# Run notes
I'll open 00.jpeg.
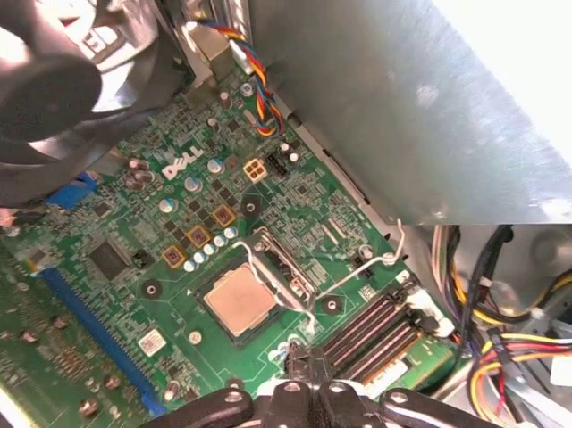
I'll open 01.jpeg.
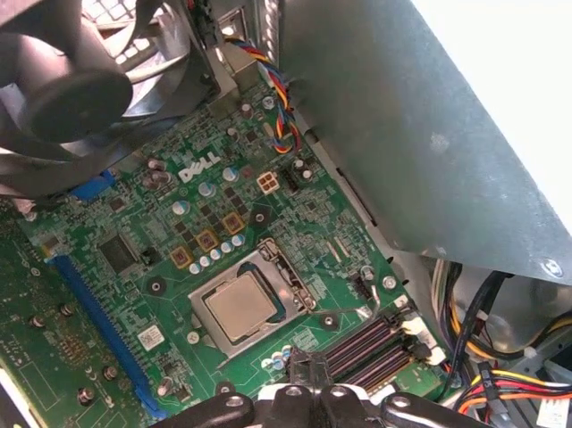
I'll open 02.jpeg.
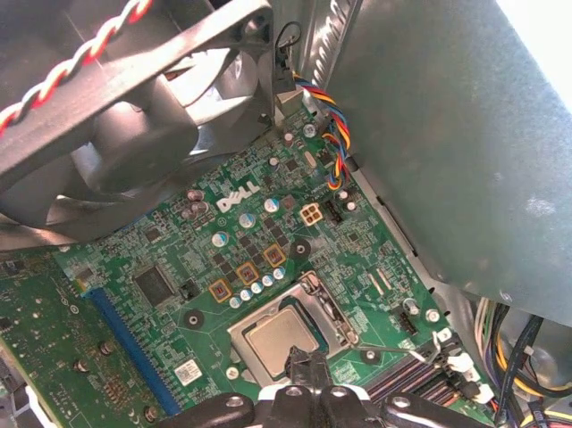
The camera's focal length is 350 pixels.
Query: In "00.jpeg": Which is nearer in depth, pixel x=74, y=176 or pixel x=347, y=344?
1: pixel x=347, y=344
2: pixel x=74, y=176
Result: 2
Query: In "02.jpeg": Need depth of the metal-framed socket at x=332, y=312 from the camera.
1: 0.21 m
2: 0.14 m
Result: 1
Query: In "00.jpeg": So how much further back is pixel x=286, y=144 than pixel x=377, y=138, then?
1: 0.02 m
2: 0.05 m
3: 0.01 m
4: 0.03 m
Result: 2
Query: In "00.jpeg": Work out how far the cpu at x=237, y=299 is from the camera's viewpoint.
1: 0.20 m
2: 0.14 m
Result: 1
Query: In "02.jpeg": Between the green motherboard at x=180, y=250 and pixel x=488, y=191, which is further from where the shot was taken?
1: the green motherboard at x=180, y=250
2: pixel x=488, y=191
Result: 1
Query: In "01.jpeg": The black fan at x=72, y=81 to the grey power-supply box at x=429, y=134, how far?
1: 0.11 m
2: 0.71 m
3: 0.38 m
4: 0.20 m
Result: 1
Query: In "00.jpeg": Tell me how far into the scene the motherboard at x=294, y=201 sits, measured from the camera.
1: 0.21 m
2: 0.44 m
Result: 1
